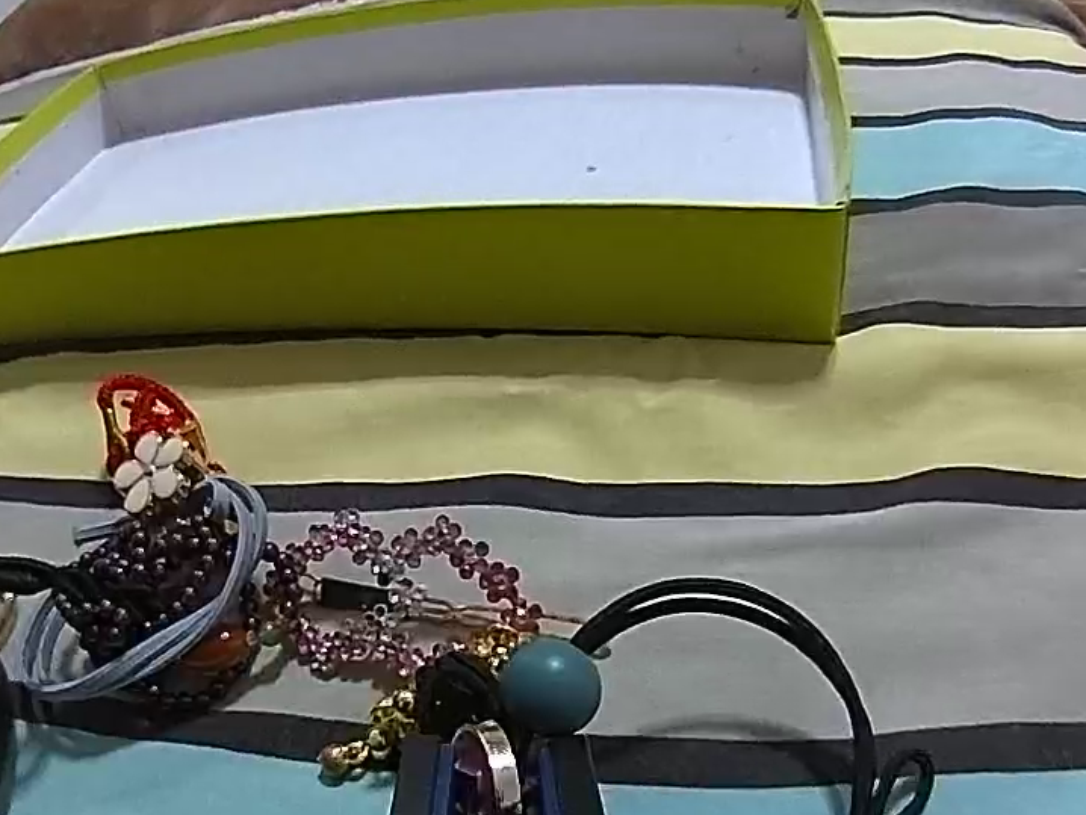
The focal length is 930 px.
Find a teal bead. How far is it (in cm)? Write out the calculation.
Location: (546, 681)
Edge pixels: (499, 686), (601, 686)
Apparent size = 601 - 499 = 102 px
True size ≈ 1.3 cm
Distance = focal length × true size / apparent size = 930 × 1.3 / 102 = 11.9 cm
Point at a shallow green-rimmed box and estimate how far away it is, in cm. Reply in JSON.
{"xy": [521, 156], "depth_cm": 25.4}
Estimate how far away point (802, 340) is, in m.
0.183
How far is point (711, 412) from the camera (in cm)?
17.4
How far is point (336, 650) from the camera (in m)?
0.155
